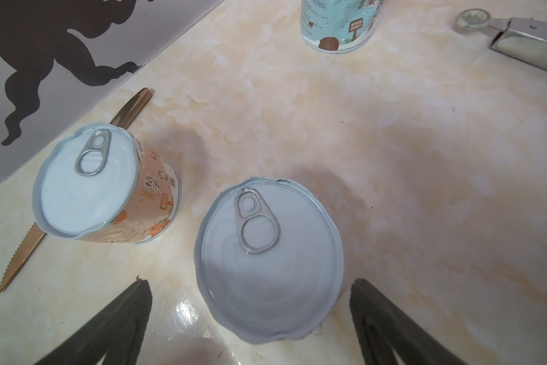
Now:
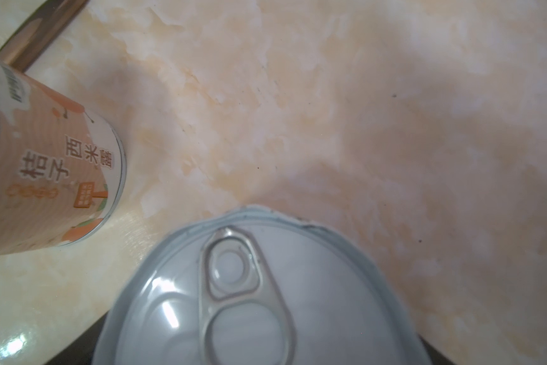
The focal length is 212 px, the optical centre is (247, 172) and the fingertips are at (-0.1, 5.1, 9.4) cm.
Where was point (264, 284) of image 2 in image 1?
[264, 208]
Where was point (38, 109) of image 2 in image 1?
[147, 155]
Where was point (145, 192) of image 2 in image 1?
[193, 202]
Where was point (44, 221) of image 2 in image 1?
[148, 214]
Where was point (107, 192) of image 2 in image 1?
[173, 202]
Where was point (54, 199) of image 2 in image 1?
[153, 200]
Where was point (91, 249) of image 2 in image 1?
[163, 241]
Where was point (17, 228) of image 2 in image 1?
[139, 215]
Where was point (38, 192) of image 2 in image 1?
[149, 195]
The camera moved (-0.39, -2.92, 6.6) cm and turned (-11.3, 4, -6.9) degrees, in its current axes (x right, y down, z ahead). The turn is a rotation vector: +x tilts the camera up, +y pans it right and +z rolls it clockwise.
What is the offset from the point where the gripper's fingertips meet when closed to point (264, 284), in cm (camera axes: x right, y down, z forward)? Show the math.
Same point in image 1: (264, 208)
Lens distortion: small
Without the rotation = (264, 208) rotated by (11.3, -4, 6.9) degrees = (247, 167)
Disparity in y = 167 − 284 = -117 px
Pixels from centre = 167 − 172 = -5 px
Depth = (focal length × move down − pixels from centre × move ahead) / disparity = (212 × (-2.92) − (-5) × 6.6) / (-117) = (-619.04 − (-33)) / (-117) = -586.04 / (-117) = 5.0 cm
Right of the camera = (x − centre x) × depth / focal length = (264 − 247) × 5.0 / 212 = 0.4 cm
Down from the camera = (y − centre y) × depth / focal length = (284 − 172) × 5.0 / 212 = 2.6 cm
Offset = (right, down, depth) − fingertips = (0.4, 2.6, 5.0) − (-0.1, 5.1, 9.4) = (0.5, -2.5, -4.4) cm
Between the fingers? no
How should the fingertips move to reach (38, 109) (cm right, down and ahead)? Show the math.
Same point in image 1: (147, 155)
Lens distortion: small
Without the rotation = (147, 155) rotated by (11.3, -4, 6.9) degrees = (129, 96)
Disparity in x = 129 − 38 = 91 px
Pixels from centre = 129 − 247 = -118 px
Depth = (focal length × move right − pixels from centre × move ahead) / disparity = (212 × (-0.39) − (-118) × 6.6) / 91 = (-82.68 − (-778.8)) / 91 = 696.12 / 91 = 7.6 cm
Right of the camera ≈ -7.6 cm
Down from the camera ≈ -2.1 cm
Offset = (right, down, depth) − fingertips = (-7.6, -2.1, 7.6) − (-0.1, 5.1, 9.4) = (-7.5, -7.2, -1.8) cm
Between the fingers? no
